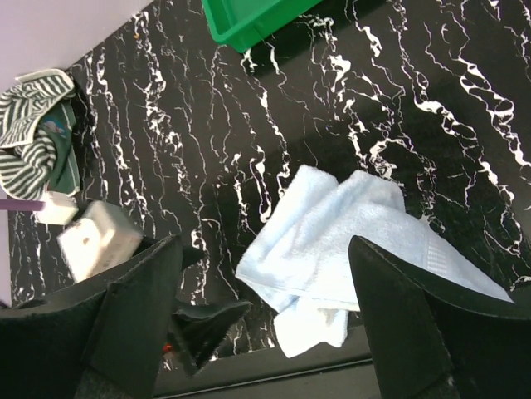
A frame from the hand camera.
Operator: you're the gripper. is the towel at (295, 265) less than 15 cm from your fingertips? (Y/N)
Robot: N.
